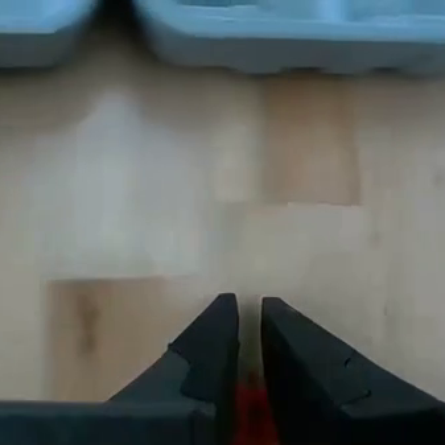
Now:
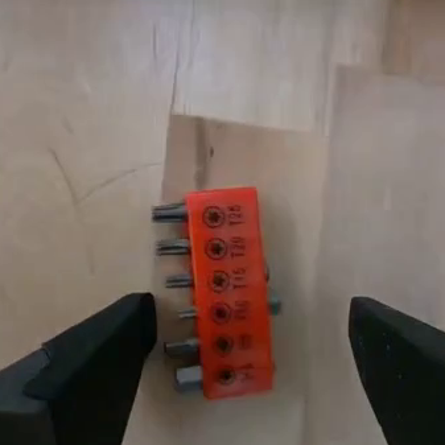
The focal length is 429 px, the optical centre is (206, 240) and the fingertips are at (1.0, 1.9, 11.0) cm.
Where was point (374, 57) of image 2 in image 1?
[254, 189]
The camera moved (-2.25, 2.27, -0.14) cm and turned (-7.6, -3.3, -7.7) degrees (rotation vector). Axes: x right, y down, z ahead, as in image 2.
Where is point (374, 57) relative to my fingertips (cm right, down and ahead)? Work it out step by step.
Same point in image 1: (254, 189)
Lens distortion: small
Without the rotation = (254, 189) rotated by (7.6, 3.3, 7.7) degrees = (291, 138)
Disparity in x = 291 - 374 = -83 px
Pixels from centre = 291 - 206 = 85 px
Depth = (focal length * move right - pixels from centre * move ahead) / disparity = (429 * (-2.25) - 85 * (-0.14)) / (-83) = (-965.25 - (-11.9)) / (-83) = -953.35 / (-83) = 11.5 cm
Right of the camera = (x - centre x) * depth / focal length = (374 - 206) * 11.5 / 429 = 4.5 cm
Down from the camera = (y - centre y) * depth / focal length = (57 - 240) * 11.5 / 429 = -4.9 cm
From the fingertips = (right, down, depth) - fingertips = (4.5, -4.9, 11.5) - (1.0, 1.9, 11.0) = (3.5, -6.8, 0.5) cm
If I closed now, would that point be between the fingertips? no
